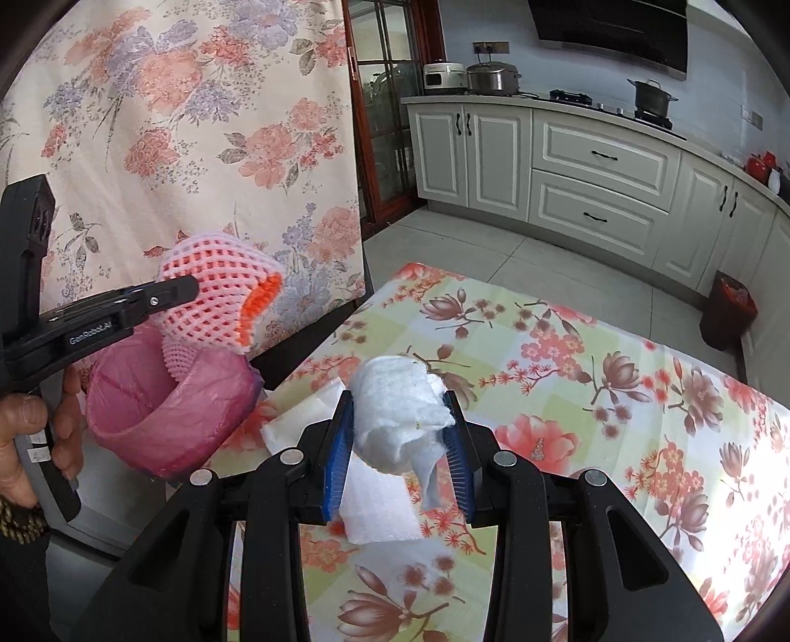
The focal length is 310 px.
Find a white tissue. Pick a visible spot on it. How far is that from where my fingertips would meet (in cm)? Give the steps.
Where the fingertips would meet: at (399, 410), depth ≈ 12.9 cm
White tissue: at (401, 413), depth ≈ 9.3 cm
Forward = object depth - fingertip depth = 9.3 - 12.9 = -3.6 cm
Right of the fingertips ≈ 0.0 cm
Down from the fingertips ≈ -0.9 cm
Straight-line distance = sqrt(forward^2 + right^2 + down^2) = sqrt((-3.6)^2 + 0.0^2 + (-0.9)^2) = 3.7 cm
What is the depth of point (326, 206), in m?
0.549
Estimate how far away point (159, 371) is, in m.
0.377
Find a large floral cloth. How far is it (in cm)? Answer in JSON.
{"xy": [569, 391], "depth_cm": 25.5}
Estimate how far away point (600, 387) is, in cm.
24.9
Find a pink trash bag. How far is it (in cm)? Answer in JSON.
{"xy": [160, 424], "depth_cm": 21.3}
